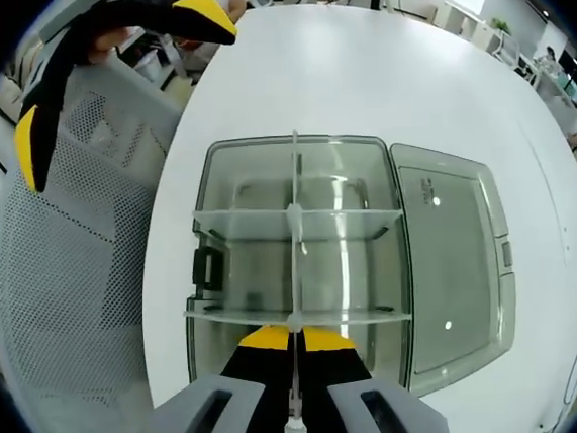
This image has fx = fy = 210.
**Question:** the spot at pixel 363,377 or the spot at pixel 316,272 nearer to camera
**Answer:** the spot at pixel 363,377

**Question:** From the camera's point of view, is the spot at pixel 324,124 or the spot at pixel 263,67 farther away?
**Answer:** the spot at pixel 263,67

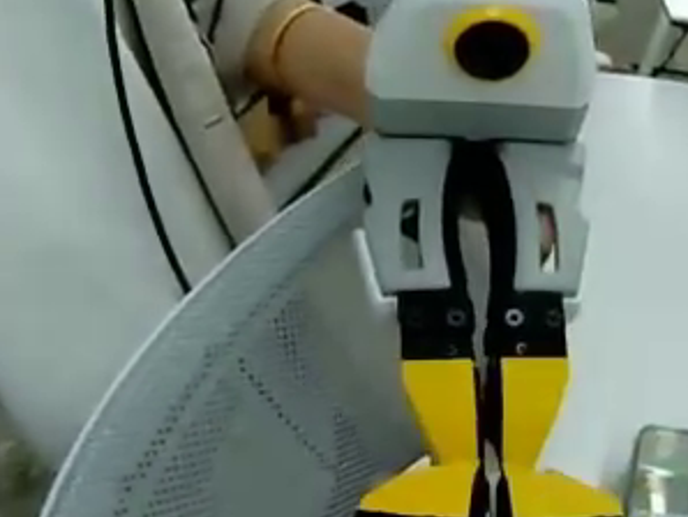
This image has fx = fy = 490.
**Question:** the spot at pixel 596,303 or the spot at pixel 197,347 nearer to camera
**Answer:** the spot at pixel 197,347

**Question:** From the camera's point of view, is the spot at pixel 509,88 or the spot at pixel 275,453 farther away?
**Answer:** the spot at pixel 275,453

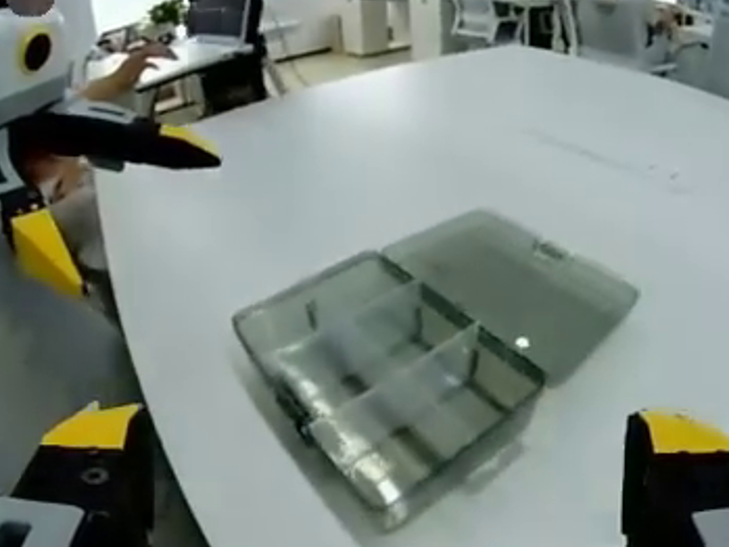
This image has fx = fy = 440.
**Question:** the spot at pixel 569,316 or the spot at pixel 99,508 nearer to camera
**Answer:** the spot at pixel 99,508

**Question:** From the camera's point of view, is the spot at pixel 539,301 or the spot at pixel 573,408 farther away?
**Answer:** the spot at pixel 539,301

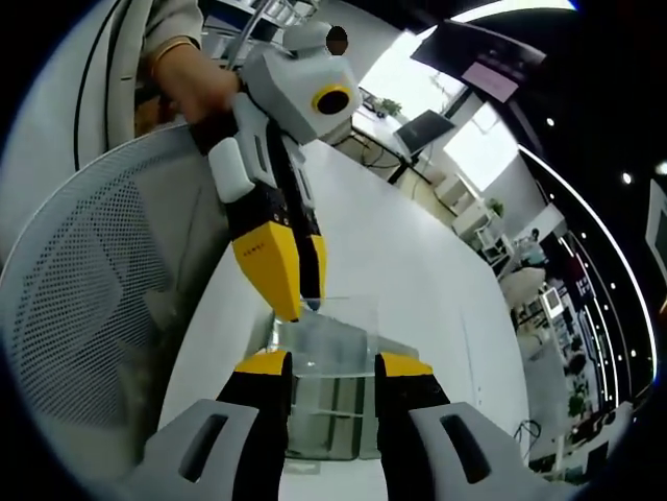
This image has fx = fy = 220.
**Question:** the spot at pixel 163,139 or the spot at pixel 296,406 nearer to camera
**Answer:** the spot at pixel 163,139

**Question:** From the camera's point of view, is the spot at pixel 225,242 or the spot at pixel 473,330 farther away?
**Answer:** the spot at pixel 473,330

